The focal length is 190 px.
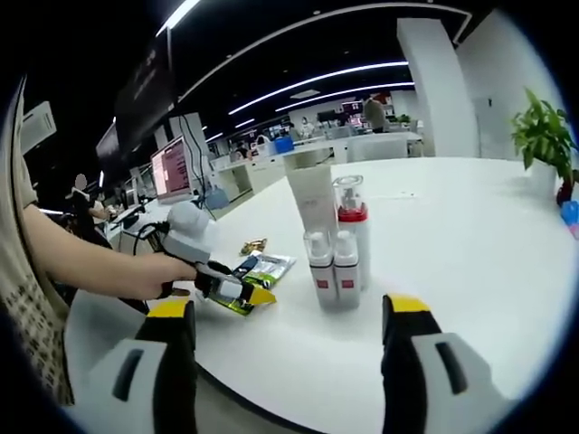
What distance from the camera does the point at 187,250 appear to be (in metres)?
0.218

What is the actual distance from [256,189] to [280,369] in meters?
3.156

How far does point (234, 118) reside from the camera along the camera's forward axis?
5.068 m

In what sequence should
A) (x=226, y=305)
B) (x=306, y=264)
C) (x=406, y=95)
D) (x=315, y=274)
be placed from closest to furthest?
(x=315, y=274)
(x=226, y=305)
(x=306, y=264)
(x=406, y=95)

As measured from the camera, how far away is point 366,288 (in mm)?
259

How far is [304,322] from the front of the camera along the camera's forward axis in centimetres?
23.7

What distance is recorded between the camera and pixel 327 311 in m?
0.244

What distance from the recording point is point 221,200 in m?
3.550

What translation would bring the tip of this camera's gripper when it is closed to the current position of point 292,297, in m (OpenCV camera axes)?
(-0.004, 0.077, 0.162)

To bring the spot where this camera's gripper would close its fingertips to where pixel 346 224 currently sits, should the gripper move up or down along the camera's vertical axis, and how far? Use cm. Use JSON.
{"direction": "up", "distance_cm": 4.5}

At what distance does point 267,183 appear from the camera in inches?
119.99

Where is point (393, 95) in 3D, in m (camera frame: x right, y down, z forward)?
(3.205, -3.684, 4.266)

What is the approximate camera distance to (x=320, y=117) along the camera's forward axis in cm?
471.7

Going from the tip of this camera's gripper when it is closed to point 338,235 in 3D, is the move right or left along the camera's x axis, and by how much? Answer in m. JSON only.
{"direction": "right", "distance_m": 0.045}

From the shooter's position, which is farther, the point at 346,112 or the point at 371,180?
the point at 346,112

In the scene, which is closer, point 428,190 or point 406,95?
point 428,190

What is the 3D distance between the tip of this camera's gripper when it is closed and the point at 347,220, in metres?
0.125

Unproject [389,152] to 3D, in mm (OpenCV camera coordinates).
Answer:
(655, -412, 1053)

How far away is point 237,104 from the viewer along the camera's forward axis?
4497 mm

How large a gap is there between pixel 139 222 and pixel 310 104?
5.677 meters

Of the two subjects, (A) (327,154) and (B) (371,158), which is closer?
(B) (371,158)

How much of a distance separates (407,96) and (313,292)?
6438 millimetres

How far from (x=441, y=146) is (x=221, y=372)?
2905 mm

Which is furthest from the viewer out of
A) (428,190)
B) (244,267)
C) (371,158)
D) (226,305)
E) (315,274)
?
(371,158)

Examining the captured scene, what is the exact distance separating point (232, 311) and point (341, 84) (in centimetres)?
605.7

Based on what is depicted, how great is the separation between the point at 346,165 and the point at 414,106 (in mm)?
5552

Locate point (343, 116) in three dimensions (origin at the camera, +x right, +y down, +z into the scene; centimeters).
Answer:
(147.0, -265.5, 439.8)
